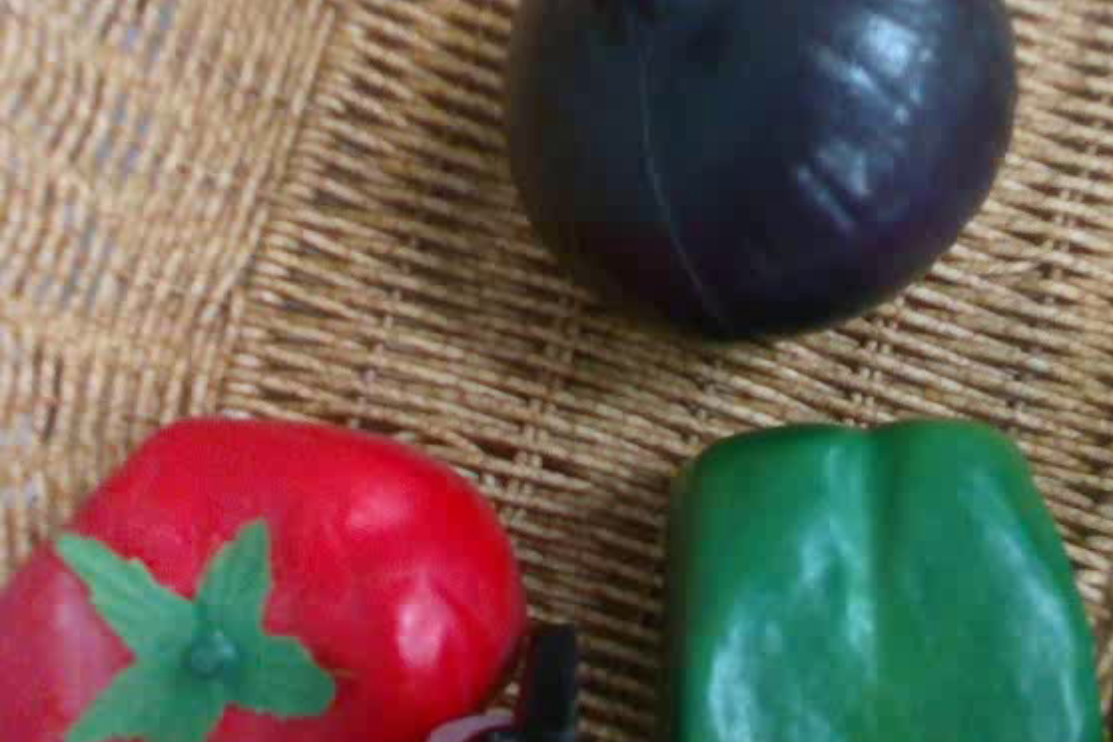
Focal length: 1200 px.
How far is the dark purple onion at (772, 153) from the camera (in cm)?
18.7
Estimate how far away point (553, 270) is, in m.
0.236
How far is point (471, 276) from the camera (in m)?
0.236
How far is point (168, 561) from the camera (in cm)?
16.7
